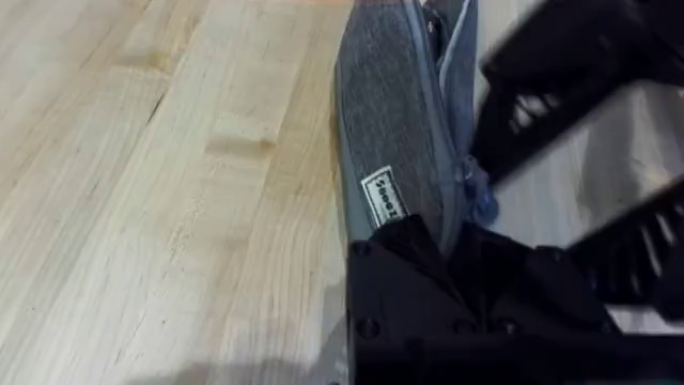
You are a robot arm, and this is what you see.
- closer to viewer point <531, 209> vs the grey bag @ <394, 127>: The grey bag @ <394, 127>.
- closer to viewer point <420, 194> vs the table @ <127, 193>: Point <420, 194>.
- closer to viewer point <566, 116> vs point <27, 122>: Point <566, 116>.
